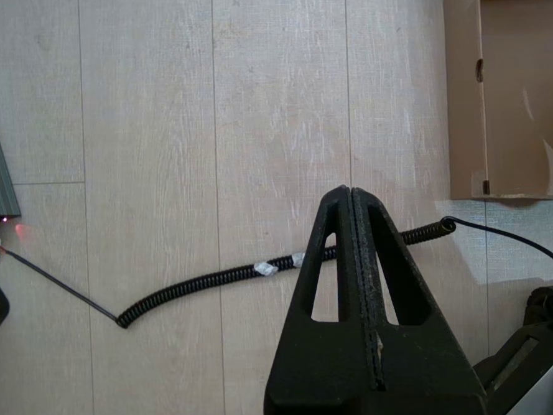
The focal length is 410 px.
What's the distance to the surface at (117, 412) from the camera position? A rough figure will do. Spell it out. six hundred thirty-three millimetres
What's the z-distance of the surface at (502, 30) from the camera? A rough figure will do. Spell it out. five hundred eighty-eight millimetres
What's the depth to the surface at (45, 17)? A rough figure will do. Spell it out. six hundred fifty-five millimetres
